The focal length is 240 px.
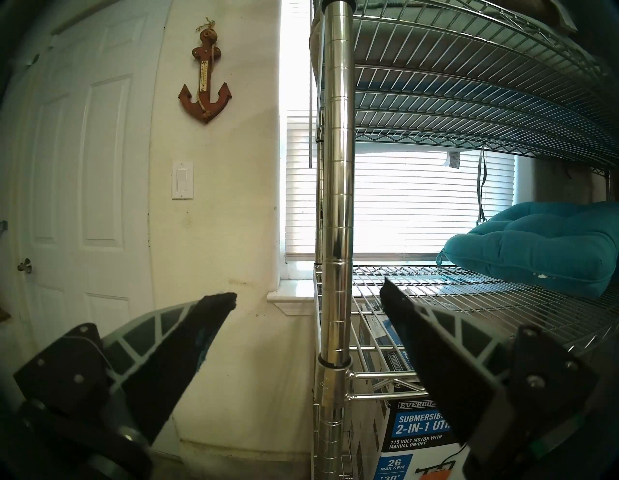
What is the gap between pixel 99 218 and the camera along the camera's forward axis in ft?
2.417

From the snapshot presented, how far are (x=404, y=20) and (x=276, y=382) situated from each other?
0.904 metres

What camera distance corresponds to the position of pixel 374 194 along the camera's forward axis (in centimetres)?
75.5

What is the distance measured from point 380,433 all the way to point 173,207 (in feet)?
2.439

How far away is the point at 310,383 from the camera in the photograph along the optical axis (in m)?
0.730

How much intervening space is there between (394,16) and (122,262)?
3.152 ft

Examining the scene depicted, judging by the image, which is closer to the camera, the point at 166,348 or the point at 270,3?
the point at 166,348

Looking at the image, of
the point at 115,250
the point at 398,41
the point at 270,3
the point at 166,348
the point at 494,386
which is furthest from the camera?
the point at 115,250

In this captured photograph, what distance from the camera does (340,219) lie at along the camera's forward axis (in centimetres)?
17.3

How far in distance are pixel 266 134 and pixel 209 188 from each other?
0.232 metres

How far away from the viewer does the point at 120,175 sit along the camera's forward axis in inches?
28.37

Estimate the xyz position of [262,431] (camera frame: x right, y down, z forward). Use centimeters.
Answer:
(-15.7, 69.7, 74.4)

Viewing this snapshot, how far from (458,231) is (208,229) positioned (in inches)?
32.24

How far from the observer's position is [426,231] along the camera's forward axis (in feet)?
2.516

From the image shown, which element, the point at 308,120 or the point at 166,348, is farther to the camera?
the point at 308,120

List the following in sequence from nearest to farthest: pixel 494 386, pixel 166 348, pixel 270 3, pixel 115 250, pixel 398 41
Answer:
pixel 494 386
pixel 166 348
pixel 398 41
pixel 270 3
pixel 115 250

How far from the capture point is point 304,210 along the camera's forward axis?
752 mm

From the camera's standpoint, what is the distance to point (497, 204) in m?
0.750

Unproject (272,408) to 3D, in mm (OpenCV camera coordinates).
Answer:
(-116, 589, 737)

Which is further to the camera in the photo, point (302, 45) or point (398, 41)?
point (302, 45)

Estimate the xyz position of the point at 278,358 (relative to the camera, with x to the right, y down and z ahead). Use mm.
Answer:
(-89, 391, 721)

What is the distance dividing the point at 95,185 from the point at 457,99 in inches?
42.80

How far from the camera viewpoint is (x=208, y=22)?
0.640m
